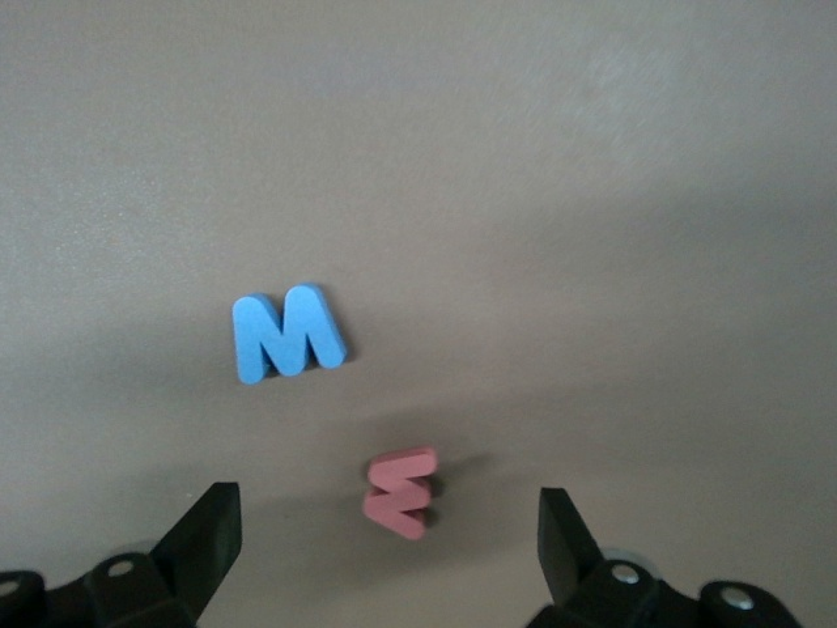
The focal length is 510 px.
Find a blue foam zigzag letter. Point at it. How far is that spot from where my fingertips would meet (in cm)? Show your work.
Where the fingertips would meet: at (390, 511), depth ~ 16.4 cm
Blue foam zigzag letter: at (288, 334), depth ~ 17.6 cm
Forward = object depth - fingertip depth = 17.6 - 16.4 = 1.2 cm
Right of the fingertips ~ -3.6 cm
Down from the fingertips ~ -5.7 cm
Distance = sqrt(forward**2 + right**2 + down**2) = sqrt(1.2**2 + (-3.6)**2 + (-5.7)**2) = 6.8 cm
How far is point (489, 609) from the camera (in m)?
0.204
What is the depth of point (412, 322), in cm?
18.2
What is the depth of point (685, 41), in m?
0.163
